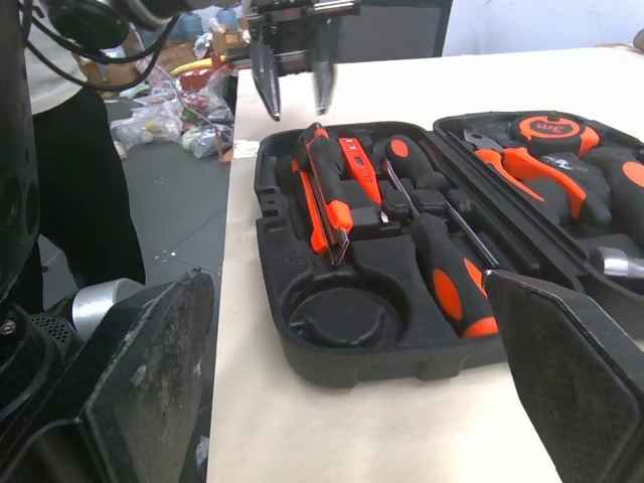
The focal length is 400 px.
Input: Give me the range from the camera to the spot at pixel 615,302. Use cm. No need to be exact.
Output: 18cm
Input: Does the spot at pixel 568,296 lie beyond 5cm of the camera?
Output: yes
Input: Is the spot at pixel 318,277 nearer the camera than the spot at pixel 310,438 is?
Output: no
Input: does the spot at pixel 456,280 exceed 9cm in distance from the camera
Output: yes
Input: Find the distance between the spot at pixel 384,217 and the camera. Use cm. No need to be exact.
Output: 25cm
